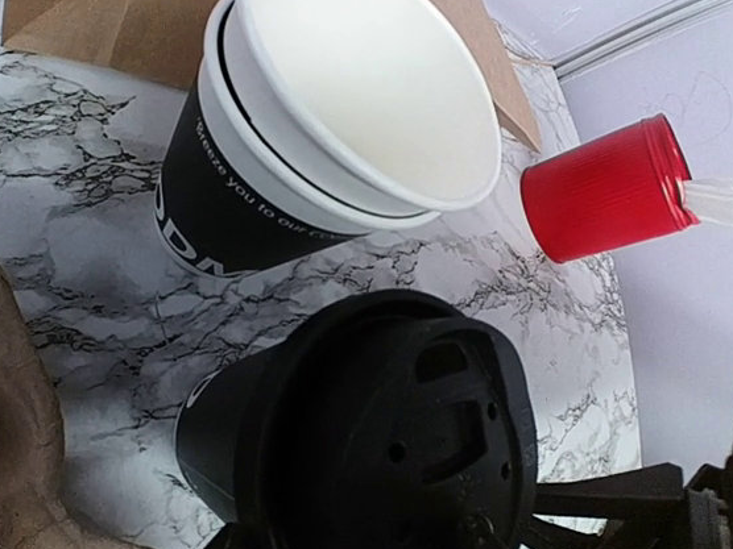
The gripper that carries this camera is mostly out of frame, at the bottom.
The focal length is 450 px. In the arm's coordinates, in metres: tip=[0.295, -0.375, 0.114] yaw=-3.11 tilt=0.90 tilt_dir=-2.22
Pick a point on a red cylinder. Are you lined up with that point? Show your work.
Red cylinder: pixel (608, 194)
Where the gripper would land if lowered straight down: (352, 542)
Offset right in the image ~ 0.297 m
Offset up in the image ~ 0.200 m
Image right, in the arm's axes = (cos(yaw), sin(yaw)) = (cos(-3.11), sin(-3.11)) = (-1.000, -0.032)
Image up, in the arm's axes = (-sin(yaw), cos(yaw)) = (0.032, -1.000)
Move = offset right * image right + offset up * image up = 0.297 * (-1.000, -0.032) + 0.200 * (0.032, -1.000) = (-0.291, -0.210) m
New position = tip + move = (0.295, -0.375) + (-0.291, -0.210) = (0.004, -0.585) m
Distance to move = sqrt((-0.291)**2 + (-0.210)**2) = 0.359 m
Lined up (within 0.02 m)? 0.359 >= 0.02, so no
